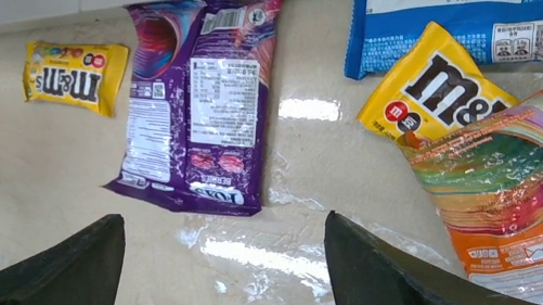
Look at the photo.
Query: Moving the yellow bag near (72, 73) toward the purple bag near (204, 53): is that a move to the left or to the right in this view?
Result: Right.
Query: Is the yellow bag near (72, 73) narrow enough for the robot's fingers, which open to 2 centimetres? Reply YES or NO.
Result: NO.
